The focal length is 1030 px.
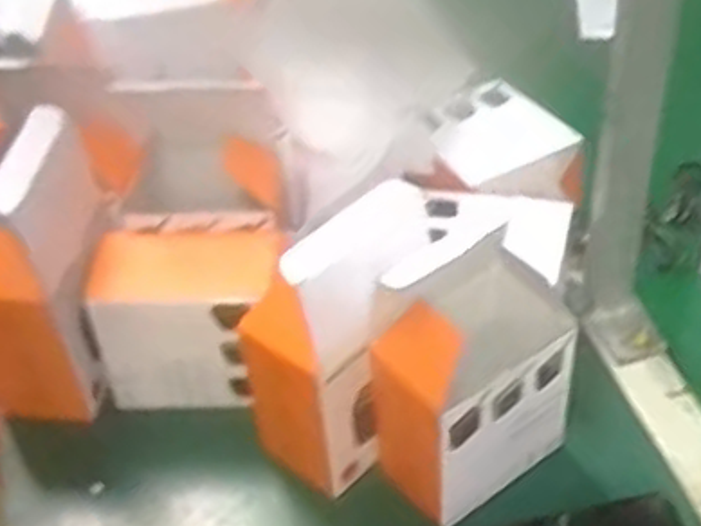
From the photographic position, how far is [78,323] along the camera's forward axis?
24.58 inches

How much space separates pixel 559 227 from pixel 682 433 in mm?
151

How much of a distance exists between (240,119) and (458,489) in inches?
10.32

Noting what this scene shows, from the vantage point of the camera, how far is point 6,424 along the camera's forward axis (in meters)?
0.630

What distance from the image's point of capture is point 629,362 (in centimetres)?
66.8

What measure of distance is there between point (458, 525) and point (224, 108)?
0.944ft

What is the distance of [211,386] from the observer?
649 millimetres

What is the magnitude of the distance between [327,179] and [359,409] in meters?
0.194

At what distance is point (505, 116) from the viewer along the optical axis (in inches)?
29.27

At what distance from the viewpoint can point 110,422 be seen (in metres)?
0.647

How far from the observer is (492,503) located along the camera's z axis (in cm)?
59.6

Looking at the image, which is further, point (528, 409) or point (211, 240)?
point (211, 240)

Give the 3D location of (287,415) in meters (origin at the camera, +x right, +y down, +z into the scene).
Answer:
(-0.035, 0.085, 0.571)

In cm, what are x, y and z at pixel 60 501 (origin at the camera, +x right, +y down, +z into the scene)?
(-17.1, 14.2, 61.2)

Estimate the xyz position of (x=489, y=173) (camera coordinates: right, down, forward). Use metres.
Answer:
(0.096, -0.061, 0.711)

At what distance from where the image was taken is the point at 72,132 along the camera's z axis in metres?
0.613

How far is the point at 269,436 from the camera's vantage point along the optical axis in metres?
0.605

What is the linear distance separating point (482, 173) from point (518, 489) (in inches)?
8.77

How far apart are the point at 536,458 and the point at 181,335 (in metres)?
0.225

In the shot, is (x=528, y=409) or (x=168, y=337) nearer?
(x=528, y=409)
